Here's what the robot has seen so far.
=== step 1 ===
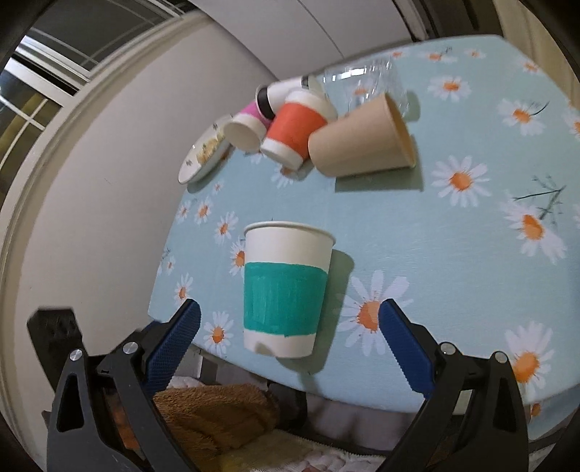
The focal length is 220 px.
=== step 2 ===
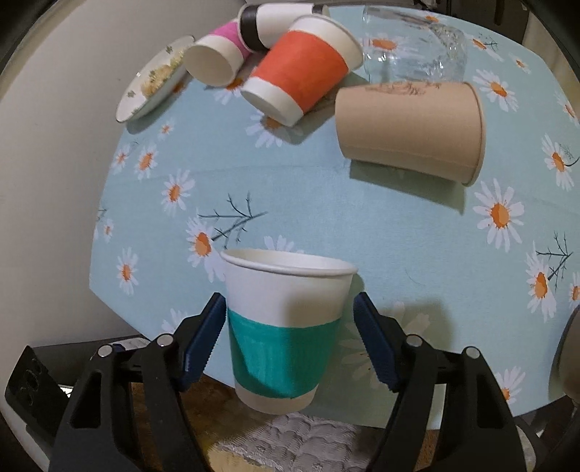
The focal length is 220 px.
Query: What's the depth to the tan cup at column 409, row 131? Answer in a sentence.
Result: That's 3.7 in.
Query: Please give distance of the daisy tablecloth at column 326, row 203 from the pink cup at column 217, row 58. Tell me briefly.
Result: Around 7.8 in.
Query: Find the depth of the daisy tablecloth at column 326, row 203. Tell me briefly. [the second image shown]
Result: Close to 6.2 in.
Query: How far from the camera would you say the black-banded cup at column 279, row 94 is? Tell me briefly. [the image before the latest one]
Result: Roughly 11.2 in.
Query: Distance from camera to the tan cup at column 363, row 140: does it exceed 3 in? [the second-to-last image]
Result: yes
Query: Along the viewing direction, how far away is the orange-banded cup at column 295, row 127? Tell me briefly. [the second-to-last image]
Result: About 9.0 in.
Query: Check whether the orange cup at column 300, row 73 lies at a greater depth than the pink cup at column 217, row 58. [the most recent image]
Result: no
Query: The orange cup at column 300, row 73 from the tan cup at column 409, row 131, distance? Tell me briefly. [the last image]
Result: Roughly 3.5 in.
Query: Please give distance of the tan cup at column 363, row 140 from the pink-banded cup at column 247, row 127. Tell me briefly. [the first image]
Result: Best guess: 8.7 in.
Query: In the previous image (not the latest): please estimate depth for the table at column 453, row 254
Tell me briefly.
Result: 5.0 in from the camera.
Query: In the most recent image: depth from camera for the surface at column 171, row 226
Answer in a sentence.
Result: The depth is 8.4 in.
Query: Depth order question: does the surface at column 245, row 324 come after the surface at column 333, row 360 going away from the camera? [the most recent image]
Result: no
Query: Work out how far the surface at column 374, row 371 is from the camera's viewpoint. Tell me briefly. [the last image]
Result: Somewhere near 5.1 in.
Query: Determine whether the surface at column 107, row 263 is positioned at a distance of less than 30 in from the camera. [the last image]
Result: yes
